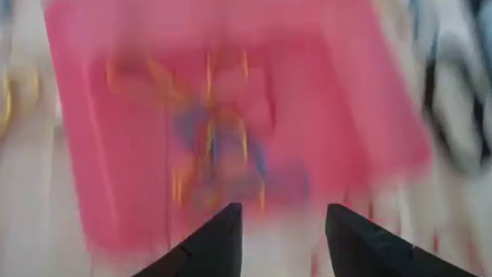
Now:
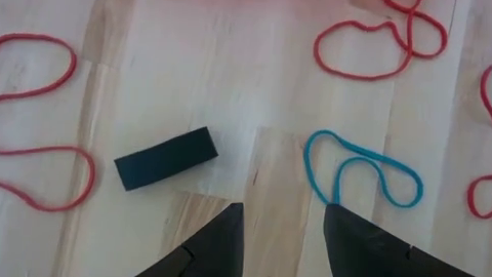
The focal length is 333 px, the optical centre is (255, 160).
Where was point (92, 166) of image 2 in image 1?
out of view
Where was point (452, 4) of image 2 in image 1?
[392, 202]
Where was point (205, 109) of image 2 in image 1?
out of view
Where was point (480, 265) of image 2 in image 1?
out of view
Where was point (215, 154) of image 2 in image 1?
out of view
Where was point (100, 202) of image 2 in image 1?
out of view
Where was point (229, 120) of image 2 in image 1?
out of view
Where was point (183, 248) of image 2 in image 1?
on the gripper
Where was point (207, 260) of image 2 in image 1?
on the gripper
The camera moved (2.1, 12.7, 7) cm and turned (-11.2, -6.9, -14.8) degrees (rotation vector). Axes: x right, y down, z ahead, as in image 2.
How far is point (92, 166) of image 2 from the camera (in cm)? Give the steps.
Same point in image 1: out of view, so can't triangulate
Depth by eye ≈ 19.3 cm
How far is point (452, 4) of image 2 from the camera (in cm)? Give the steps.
Same point in image 1: (392, 202)
Lens distortion: small
With the camera's turn undone = (392, 202) rotated by (11.2, 6.9, 14.8) degrees = (431, 178)
Parallax in y = 178 − 4 = 174 px
Pixels from centre = 178 − 160 = 18 px
Depth = (focal length × move down − pixels from centre × move ahead) / parallax = (333 × 12.7 − 18 × 7) / 174 = (4229.1 − 126) / 174 = 4103.1 / 174 = 23.6 cm
